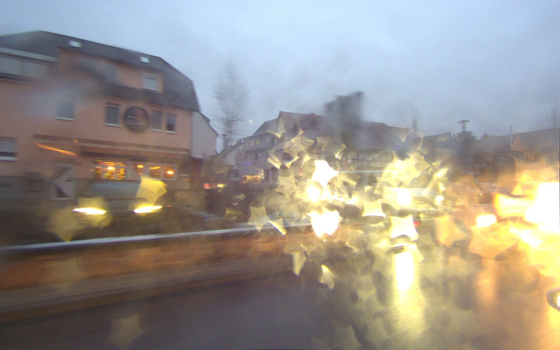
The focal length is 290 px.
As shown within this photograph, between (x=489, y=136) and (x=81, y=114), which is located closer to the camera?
(x=81, y=114)

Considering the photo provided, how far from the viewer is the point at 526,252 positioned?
19.9ft

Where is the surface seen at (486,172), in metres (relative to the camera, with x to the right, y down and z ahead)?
(28.60, -0.57, 40.26)

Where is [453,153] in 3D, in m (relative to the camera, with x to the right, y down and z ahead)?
(26.87, -3.59, 45.03)

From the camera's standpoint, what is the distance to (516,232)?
6.23 metres

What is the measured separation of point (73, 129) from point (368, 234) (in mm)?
18281

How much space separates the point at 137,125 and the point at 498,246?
66.5 feet

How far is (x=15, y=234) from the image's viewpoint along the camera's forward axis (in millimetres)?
4107

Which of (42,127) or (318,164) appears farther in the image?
(318,164)

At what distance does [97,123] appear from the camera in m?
18.2

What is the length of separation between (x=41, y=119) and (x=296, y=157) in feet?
80.9

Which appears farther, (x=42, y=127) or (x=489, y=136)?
(x=489, y=136)

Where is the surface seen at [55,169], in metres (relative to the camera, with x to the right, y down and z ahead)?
(-13.69, -0.47, 17.37)

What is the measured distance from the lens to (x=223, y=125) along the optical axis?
34.6 feet

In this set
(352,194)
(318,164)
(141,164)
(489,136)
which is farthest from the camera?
(489,136)

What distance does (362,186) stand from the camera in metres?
11.7

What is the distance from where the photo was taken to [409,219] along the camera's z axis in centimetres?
958

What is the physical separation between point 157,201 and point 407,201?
789 centimetres

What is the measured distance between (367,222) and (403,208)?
151 cm

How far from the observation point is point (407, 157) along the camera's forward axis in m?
19.4

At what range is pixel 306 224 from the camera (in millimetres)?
6346

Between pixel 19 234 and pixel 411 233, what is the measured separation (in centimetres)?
938

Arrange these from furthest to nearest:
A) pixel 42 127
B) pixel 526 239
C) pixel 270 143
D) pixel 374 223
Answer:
pixel 270 143 > pixel 42 127 > pixel 374 223 > pixel 526 239
